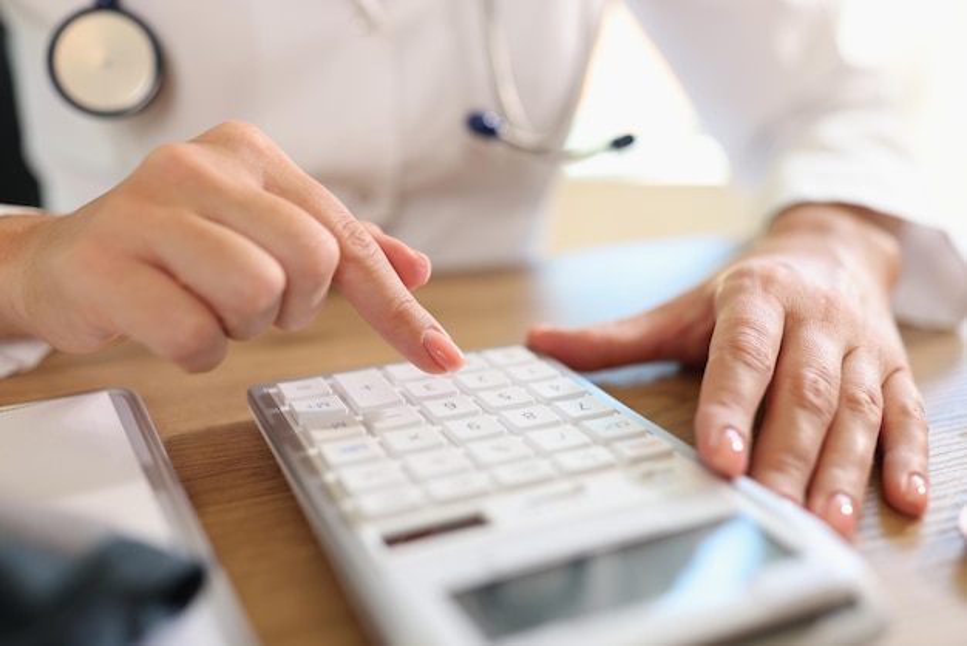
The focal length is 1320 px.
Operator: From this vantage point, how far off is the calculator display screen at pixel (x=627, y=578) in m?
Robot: Approximately 0.284 m.
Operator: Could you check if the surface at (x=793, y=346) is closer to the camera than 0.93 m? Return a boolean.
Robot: True
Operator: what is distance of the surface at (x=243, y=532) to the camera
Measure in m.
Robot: Looks like 0.327 m.
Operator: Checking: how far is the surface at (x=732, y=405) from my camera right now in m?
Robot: Estimated at 0.348 m.
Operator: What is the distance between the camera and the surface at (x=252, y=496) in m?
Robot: It's roughly 0.343 m from the lens.
